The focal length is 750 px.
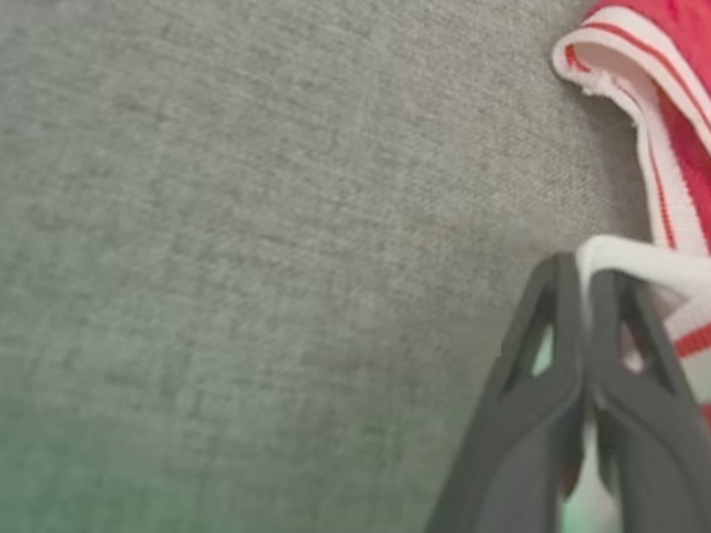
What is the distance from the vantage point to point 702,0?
0.601 ft

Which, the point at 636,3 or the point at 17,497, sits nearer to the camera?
the point at 17,497

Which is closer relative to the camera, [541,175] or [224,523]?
[224,523]

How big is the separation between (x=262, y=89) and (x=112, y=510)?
5.7 centimetres

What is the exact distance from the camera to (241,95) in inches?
4.50

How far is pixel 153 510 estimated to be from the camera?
0.092m

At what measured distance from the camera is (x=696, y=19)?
17.4 centimetres

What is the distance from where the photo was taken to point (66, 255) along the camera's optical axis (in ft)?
0.321

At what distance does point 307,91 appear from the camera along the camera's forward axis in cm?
11.9

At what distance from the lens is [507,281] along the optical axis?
12.0cm

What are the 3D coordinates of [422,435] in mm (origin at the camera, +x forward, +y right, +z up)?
(106, 9, -22)

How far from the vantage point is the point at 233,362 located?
0.100m

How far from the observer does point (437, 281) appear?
0.378 ft

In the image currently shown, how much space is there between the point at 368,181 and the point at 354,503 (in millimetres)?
45

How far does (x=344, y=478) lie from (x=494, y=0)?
9.5 centimetres

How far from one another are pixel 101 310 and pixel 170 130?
2.5 cm

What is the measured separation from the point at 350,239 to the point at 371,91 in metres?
0.027

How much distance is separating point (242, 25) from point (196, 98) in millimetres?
16

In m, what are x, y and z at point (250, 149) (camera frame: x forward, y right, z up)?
(0.112, -0.014, 0.016)

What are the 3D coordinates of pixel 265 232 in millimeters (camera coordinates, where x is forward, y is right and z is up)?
(108, -11, 5)
